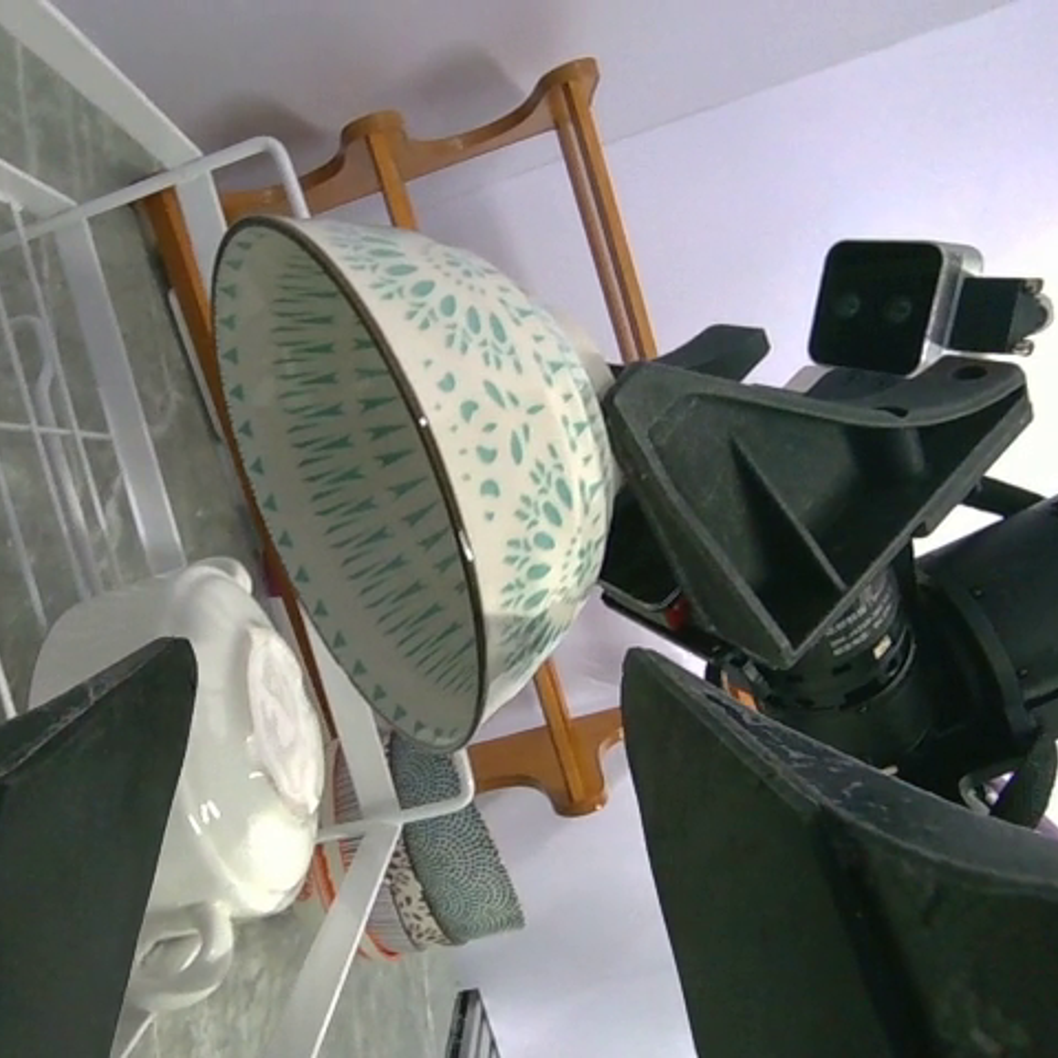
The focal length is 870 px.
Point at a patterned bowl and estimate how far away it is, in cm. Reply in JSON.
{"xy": [417, 413], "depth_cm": 13.4}
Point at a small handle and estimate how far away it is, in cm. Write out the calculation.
Location: (186, 942)
Opposite edges: (180, 909), (180, 1008)
Span in the image = 1008 - 909 = 99 px
Real span ~ 2.6 cm
Distance = focal length * real span / span in the image = 870 * 2.6 / 99 = 22.8 cm
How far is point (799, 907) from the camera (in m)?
0.076
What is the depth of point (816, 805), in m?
0.076
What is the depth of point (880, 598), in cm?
25.2
